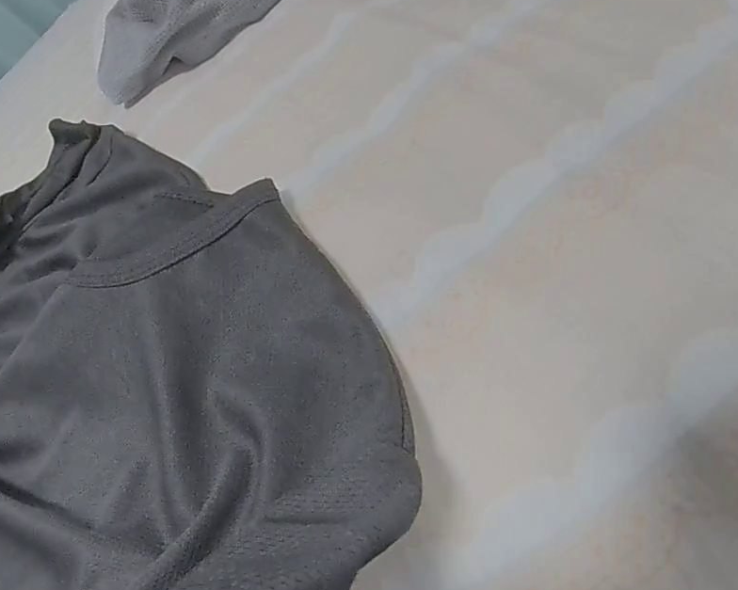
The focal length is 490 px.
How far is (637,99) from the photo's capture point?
0.538ft

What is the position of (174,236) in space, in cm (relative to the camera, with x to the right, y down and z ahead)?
(-8.5, -2.8, 20.9)

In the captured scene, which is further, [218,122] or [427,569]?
[218,122]

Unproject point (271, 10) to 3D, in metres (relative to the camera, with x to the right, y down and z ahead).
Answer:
(-0.057, -0.199, 0.320)

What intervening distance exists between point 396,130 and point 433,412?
0.386 feet

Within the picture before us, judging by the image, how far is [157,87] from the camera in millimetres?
332

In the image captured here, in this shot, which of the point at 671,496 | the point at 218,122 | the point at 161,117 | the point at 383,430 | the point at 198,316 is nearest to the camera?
the point at 671,496

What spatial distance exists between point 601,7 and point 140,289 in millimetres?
231

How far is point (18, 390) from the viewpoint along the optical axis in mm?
198

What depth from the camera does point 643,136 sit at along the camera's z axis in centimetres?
15.5

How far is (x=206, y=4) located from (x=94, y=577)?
13.15 inches

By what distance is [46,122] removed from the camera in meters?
0.46

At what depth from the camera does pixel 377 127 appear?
205 millimetres

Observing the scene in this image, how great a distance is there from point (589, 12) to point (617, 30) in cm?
1.8

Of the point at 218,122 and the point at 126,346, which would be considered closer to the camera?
the point at 126,346

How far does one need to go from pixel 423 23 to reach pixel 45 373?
24.9cm

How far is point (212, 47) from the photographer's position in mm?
318

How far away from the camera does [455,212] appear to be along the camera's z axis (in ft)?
0.55

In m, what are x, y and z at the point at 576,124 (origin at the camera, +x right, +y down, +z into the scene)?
(0.072, -0.058, 0.167)

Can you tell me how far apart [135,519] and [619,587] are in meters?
0.15

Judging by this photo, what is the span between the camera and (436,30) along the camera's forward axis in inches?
8.93

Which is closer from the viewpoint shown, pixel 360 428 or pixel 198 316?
pixel 360 428

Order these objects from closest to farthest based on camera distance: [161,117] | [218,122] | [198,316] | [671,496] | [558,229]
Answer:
1. [671,496]
2. [558,229]
3. [198,316]
4. [218,122]
5. [161,117]
